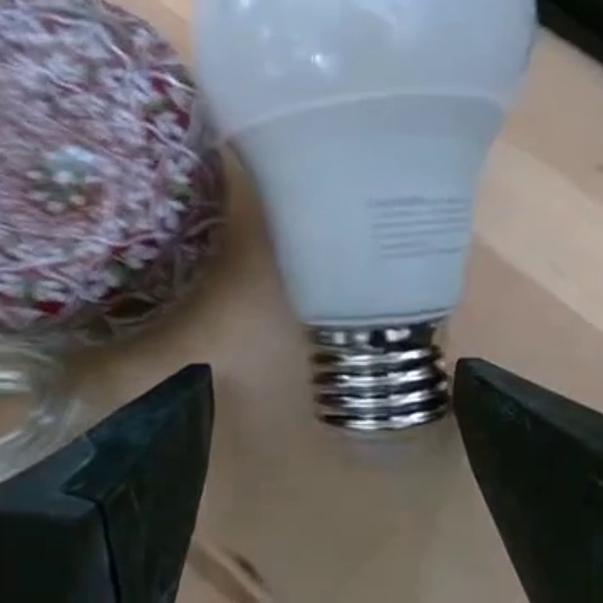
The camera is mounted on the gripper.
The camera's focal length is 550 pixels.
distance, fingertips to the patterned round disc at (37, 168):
0.07 metres
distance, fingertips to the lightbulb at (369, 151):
0.05 metres
